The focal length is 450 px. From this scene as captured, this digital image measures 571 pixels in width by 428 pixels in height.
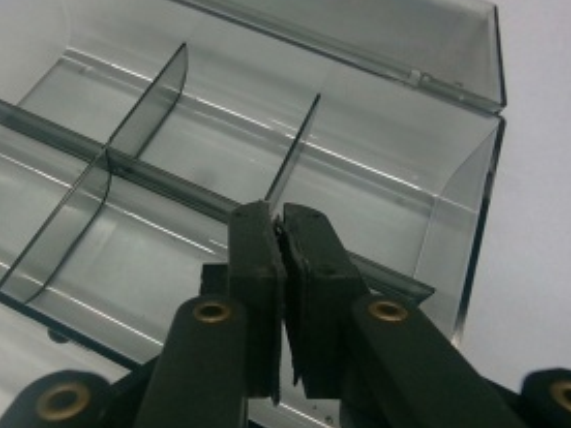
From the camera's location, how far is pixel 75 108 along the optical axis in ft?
0.618

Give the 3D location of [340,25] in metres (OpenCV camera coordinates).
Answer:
(0.028, -0.099, 0.241)

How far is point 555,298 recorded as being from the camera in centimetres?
18.3

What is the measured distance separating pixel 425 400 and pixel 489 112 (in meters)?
0.135

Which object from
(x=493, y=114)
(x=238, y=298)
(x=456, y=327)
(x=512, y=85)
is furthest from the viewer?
(x=512, y=85)

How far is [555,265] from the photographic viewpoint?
0.191 metres

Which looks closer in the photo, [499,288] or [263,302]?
[263,302]

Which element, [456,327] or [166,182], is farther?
[166,182]

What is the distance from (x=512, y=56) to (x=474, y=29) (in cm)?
2.4

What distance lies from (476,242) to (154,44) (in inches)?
6.11

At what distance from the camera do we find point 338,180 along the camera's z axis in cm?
19.1

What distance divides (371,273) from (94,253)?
0.325 ft

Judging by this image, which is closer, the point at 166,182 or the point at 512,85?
the point at 166,182

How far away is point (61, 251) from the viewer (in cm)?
15.3

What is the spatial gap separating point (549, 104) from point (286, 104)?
0.133 m

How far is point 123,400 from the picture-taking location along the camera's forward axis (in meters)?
0.060

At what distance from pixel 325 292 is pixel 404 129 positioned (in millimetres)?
127

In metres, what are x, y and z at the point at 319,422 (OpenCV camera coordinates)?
(0.010, 0.067, 0.146)

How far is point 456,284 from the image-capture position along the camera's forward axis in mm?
134

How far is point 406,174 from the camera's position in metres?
0.196

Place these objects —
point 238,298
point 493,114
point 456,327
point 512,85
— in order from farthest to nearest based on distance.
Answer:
point 512,85 → point 493,114 → point 456,327 → point 238,298

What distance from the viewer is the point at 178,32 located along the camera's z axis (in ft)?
0.610

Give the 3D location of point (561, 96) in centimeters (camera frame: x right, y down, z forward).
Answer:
(13.7, -5.9, 24.0)
